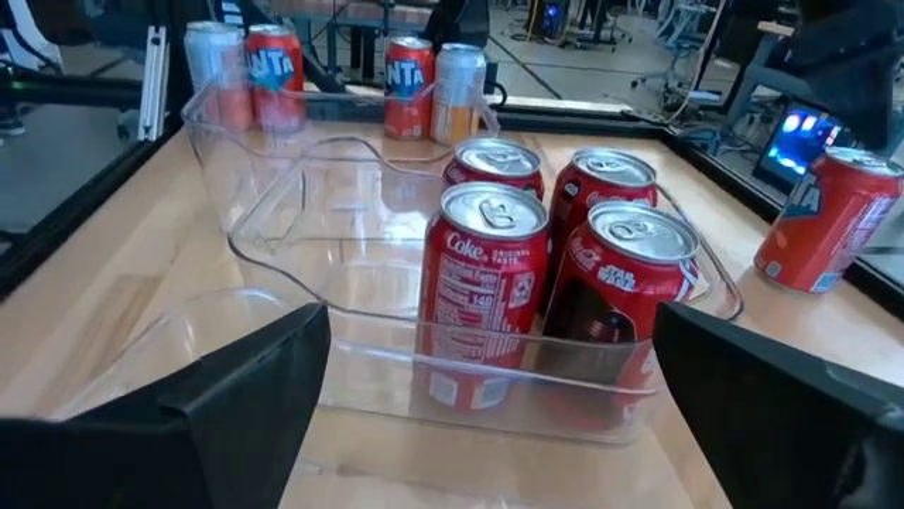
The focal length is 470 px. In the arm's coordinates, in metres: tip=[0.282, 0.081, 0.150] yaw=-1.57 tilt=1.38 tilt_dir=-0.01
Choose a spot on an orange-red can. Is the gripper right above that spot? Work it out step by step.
Orange-red can: at (828, 212)
Where the gripper would land: below the picture
Gap right in the picture: about 0.307 m
Gap up in the picture: about 0.269 m
Picture right, in the arm's axes = (cos(yaw), sin(yaw)) = (cos(-1.57), sin(-1.57)) = (0.001, -1.000)
Picture up, in the arm's axes = (-sin(yaw), cos(yaw)) = (1.000, 0.001)
Move = gap right * picture right + gap up * picture up = 0.307 * (0.001, -1.000) + 0.269 * (1.000, 0.001) = (0.269, -0.307) m
New position = tip + move = (0.282, 0.081) + (0.269, -0.307) = (0.551, -0.226) m
Length of the move = sqrt(0.269^2 + (-0.307)^2) = 0.408 m
Lined up (within 0.02 m)? 0.408 >= 0.02, so no
